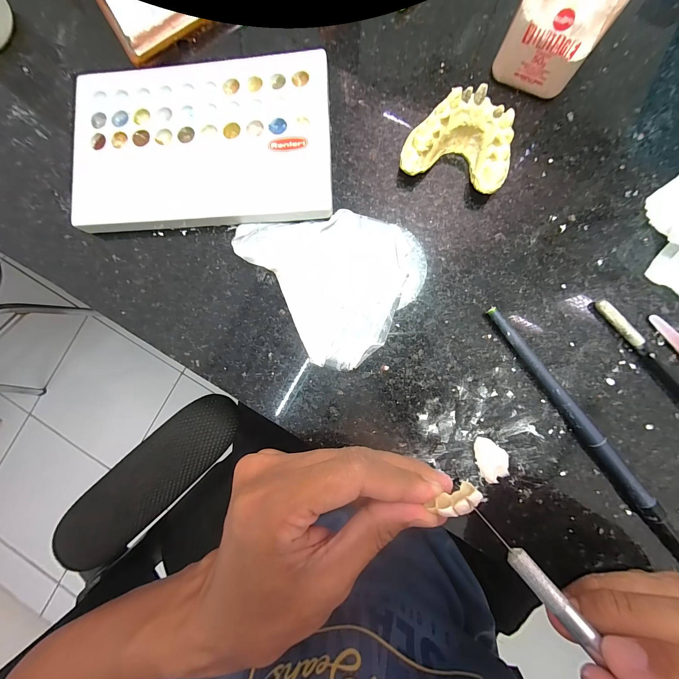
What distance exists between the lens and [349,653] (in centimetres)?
19.6

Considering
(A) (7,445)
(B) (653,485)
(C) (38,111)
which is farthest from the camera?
(A) (7,445)

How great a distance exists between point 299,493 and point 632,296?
0.646 feet

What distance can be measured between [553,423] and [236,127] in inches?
9.52

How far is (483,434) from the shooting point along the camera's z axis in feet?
0.516

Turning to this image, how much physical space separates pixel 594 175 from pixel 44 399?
1482 mm

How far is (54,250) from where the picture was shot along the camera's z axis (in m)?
0.180

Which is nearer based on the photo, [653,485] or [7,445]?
[653,485]

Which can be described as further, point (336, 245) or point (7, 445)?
point (7, 445)

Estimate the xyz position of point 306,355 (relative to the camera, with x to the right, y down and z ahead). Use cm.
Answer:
(-1.9, 0.9, 16.7)

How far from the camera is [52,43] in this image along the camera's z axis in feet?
0.618

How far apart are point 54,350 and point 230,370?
1.302 m

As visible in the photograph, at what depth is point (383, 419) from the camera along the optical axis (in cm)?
16.2

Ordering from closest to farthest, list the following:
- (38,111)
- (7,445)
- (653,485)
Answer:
(653,485) → (38,111) → (7,445)

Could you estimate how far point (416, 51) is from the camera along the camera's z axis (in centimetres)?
17.2

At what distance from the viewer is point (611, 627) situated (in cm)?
10.1

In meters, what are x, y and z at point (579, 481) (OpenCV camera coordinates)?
(0.127, 0.075, 0.152)

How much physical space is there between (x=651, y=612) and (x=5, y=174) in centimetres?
39.1

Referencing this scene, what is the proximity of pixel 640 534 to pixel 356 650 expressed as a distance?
190mm

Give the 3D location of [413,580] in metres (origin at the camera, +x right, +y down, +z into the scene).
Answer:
(0.069, 0.227, 0.272)

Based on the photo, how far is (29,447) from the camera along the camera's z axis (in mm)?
1057

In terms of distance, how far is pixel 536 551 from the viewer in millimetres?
152

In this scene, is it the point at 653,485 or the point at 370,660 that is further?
the point at 370,660
